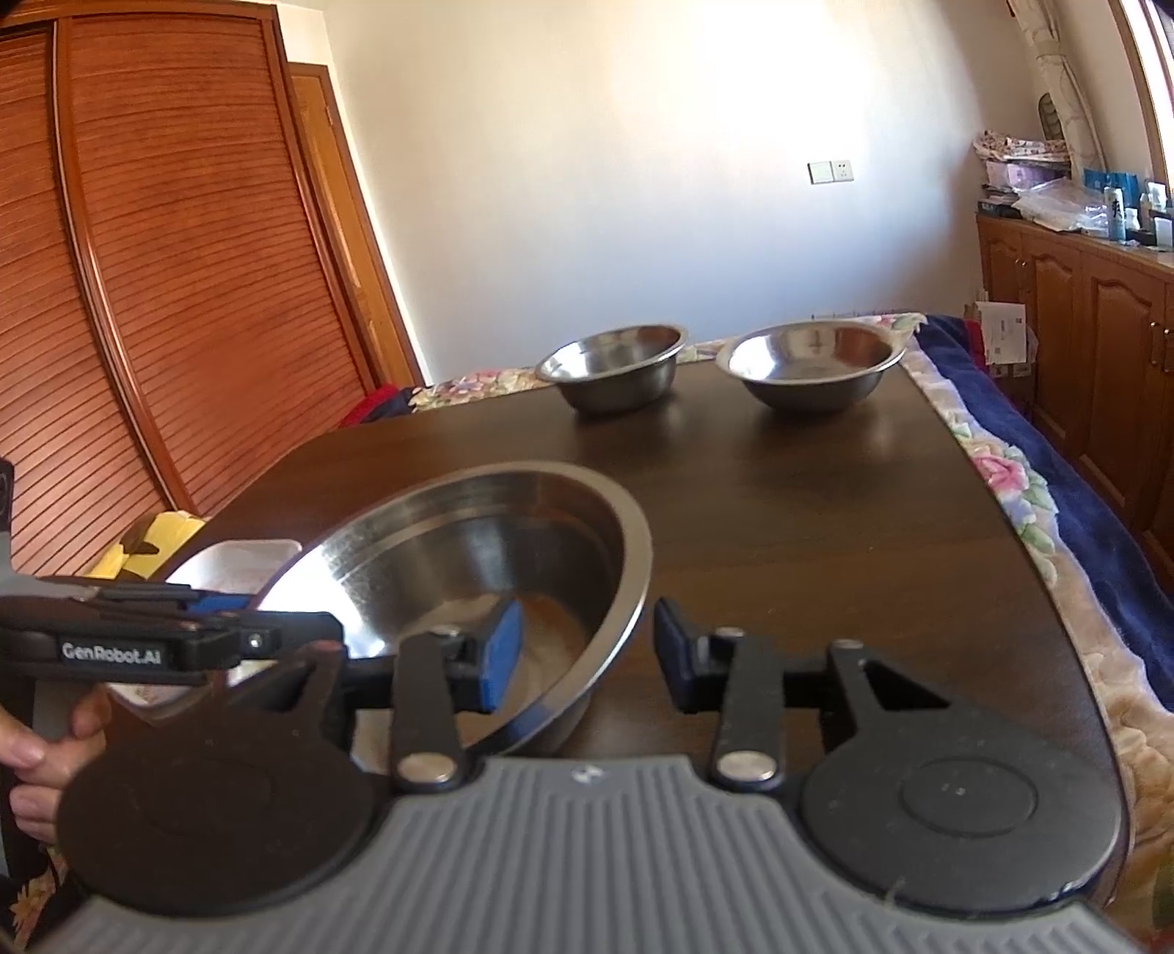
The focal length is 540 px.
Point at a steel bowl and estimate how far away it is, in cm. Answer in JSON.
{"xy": [625, 379], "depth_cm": 38.0}
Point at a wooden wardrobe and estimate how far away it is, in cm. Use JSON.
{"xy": [181, 332], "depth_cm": 84.3}
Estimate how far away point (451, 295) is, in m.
2.265
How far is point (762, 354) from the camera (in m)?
0.371
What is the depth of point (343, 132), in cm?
188.1
